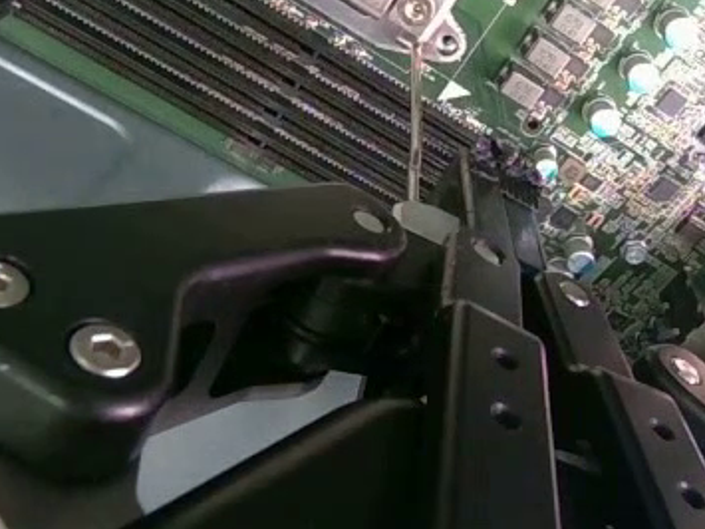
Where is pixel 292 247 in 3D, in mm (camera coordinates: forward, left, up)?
(99, 7, 2)

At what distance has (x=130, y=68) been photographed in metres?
0.212

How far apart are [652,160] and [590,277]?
0.042m

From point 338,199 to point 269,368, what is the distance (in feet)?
0.085

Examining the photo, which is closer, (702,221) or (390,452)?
(390,452)

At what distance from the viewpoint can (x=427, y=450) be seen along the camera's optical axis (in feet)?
0.259

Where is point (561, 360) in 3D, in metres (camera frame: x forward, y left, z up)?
(0.107, -0.029, -0.013)

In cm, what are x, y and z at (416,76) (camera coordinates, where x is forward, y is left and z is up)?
(20.1, -1.7, 4.9)

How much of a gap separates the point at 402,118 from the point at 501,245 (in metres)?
0.091

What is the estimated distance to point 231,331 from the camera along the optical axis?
0.098m

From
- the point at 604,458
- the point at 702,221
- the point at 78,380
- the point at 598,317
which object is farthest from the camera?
the point at 702,221

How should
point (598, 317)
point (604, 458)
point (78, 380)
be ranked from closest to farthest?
point (78, 380) → point (604, 458) → point (598, 317)

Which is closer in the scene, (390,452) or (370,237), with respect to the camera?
(390,452)

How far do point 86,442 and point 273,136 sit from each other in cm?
15.7

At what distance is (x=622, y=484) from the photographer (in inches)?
3.33

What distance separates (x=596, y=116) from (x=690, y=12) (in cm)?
3.4

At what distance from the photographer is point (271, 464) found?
76mm

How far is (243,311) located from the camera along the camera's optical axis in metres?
0.098

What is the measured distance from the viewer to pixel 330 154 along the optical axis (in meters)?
0.220

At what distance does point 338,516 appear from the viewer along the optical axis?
2.86 inches

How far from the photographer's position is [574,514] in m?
0.084

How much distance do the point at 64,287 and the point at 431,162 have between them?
15.0 centimetres

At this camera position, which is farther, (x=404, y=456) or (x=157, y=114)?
(x=157, y=114)
